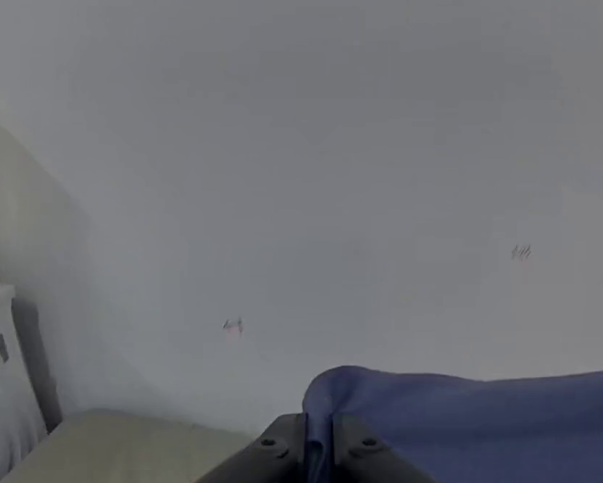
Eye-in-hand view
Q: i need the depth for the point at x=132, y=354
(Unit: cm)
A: Around 102.3 cm.
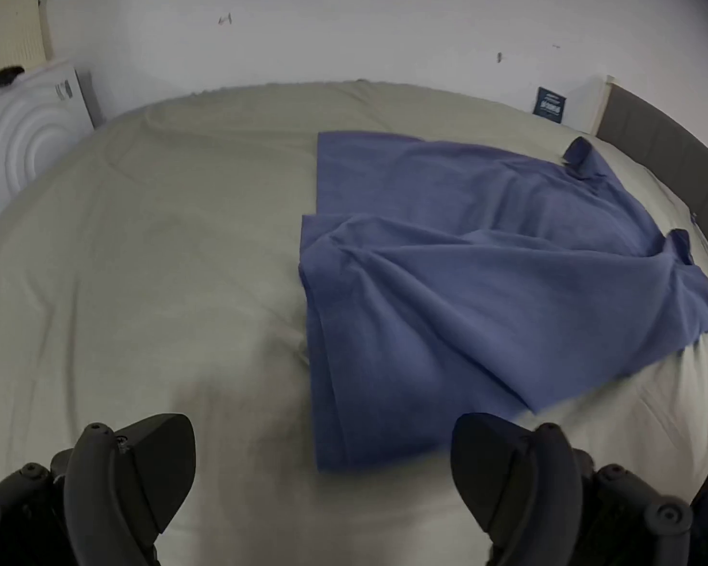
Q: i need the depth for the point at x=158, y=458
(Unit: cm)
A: Around 5.8 cm.
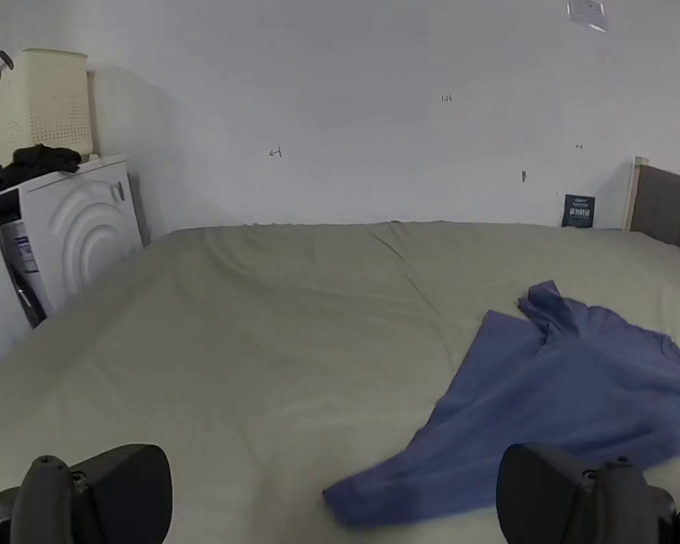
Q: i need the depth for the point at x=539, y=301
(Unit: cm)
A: Around 58.7 cm.
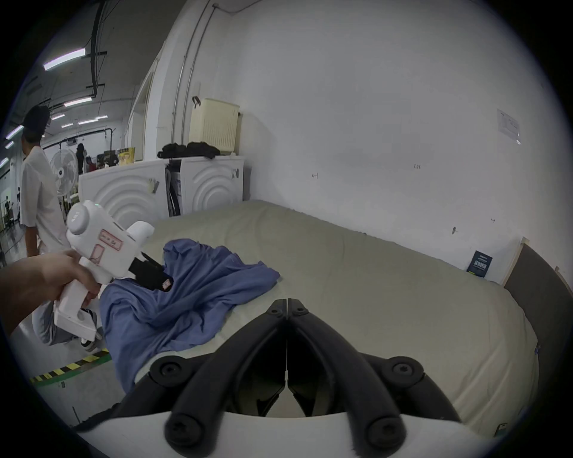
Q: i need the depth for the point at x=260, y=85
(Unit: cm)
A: Around 114.0 cm.
